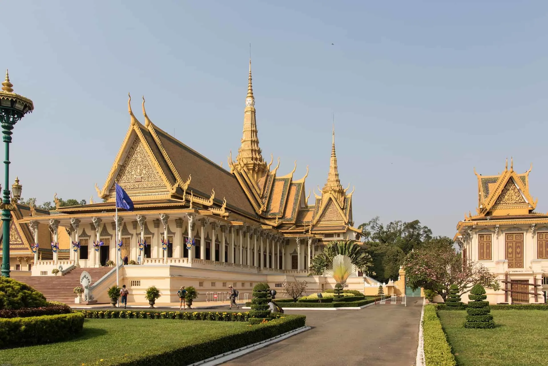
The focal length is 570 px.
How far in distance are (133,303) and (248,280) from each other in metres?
11.9

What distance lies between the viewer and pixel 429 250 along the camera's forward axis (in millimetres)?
37656

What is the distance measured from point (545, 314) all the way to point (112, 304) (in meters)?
18.0

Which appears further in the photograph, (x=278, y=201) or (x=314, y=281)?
(x=278, y=201)

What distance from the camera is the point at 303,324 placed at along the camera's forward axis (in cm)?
1684

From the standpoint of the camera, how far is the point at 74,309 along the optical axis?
21.2 meters

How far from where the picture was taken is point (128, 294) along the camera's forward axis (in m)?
27.3

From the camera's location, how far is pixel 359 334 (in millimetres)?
15469

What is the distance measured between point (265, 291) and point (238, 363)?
5568 millimetres

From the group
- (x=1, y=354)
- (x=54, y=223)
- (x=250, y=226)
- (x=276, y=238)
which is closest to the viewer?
(x=1, y=354)

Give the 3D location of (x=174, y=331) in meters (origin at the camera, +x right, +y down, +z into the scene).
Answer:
(-2.48, 3.71, 14.23)

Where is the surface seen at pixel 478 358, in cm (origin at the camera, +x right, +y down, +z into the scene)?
(391, 335, 1092)

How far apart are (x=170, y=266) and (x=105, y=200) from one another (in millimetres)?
10751

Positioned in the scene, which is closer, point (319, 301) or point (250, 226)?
point (319, 301)

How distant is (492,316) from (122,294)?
14.1 m

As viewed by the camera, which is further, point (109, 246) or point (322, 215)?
point (322, 215)

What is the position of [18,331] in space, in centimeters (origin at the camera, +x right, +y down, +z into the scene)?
(-510, 297, 1141)

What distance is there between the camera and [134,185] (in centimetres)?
3544

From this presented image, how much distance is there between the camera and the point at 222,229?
125 ft

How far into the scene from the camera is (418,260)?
30125mm

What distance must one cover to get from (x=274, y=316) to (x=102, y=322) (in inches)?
196

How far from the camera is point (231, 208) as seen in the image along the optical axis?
41656 mm

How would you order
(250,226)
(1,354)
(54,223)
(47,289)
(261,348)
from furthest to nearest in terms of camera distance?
(250,226) → (54,223) → (47,289) → (261,348) → (1,354)
